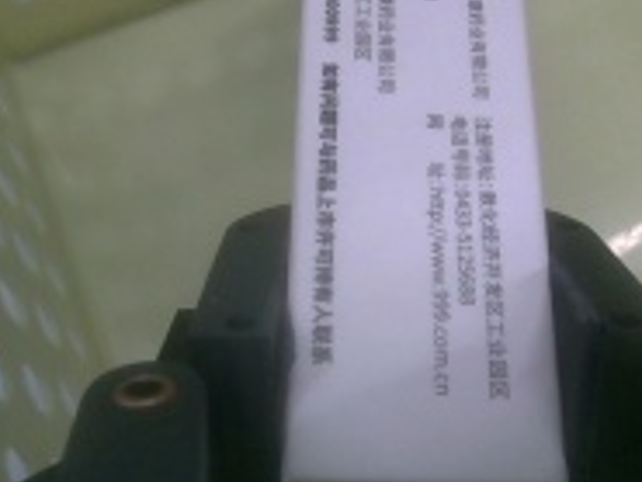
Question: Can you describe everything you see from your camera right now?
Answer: A white object with dark printed Chinese text and a web address sits upright in the frame, between dark gripper parts on either side. Behind it is a blurry, pale greenish-yellow surface, with a patterned area of lighter spots along the left edge.

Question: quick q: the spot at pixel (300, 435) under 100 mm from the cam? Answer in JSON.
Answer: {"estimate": true}

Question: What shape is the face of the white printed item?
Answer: A long rectangle

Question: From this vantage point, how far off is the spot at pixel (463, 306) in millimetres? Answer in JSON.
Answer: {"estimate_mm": 85}

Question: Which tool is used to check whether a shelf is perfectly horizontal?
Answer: A spirit level

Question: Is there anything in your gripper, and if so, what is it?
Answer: A white item with printed text, which looks like a box, appears to be between my gripper's dark jaws.

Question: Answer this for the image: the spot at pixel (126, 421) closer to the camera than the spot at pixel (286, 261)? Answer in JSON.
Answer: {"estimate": true}

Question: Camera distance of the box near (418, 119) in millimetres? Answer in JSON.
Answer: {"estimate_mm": 94}

